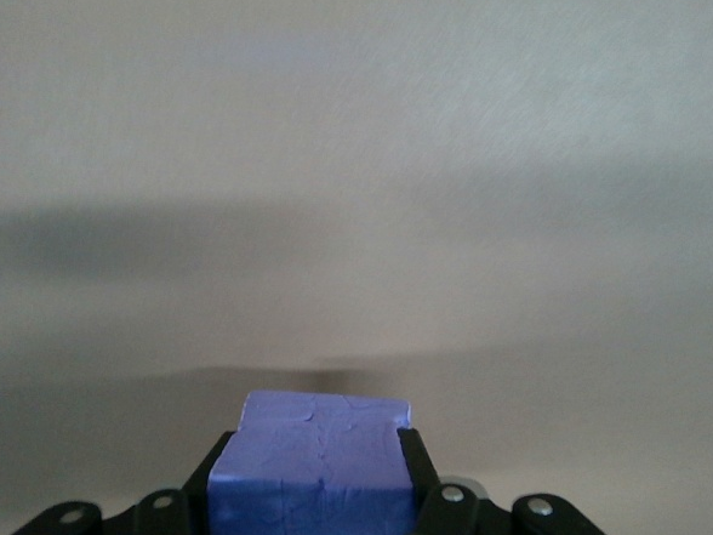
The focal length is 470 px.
the purple block @ (313, 493) z distance from camera: 123 mm
distance camera to pixel (315, 491): 123 mm
pixel (354, 87) distance from lens: 191 mm
depth reading for pixel (537, 69): 193 mm
pixel (398, 106) z-depth: 193 mm
distance pixel (315, 491) to pixel (228, 107): 146 mm
viewer distance to pixel (228, 107): 189 mm
